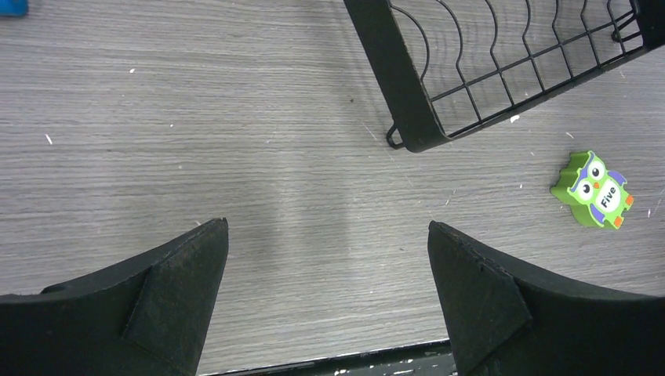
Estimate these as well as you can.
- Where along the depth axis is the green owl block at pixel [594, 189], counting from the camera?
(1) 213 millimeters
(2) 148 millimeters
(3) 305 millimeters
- 3
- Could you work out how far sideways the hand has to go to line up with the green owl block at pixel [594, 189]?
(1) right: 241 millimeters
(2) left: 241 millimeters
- 1
